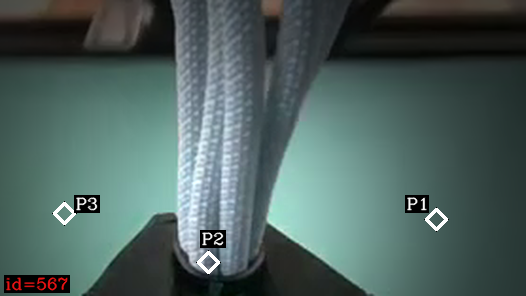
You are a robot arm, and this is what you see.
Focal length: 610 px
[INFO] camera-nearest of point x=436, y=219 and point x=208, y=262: Point x=208, y=262.
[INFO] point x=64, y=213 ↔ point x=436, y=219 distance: 0.28 metres.
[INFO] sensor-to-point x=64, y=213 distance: 0.45 metres.
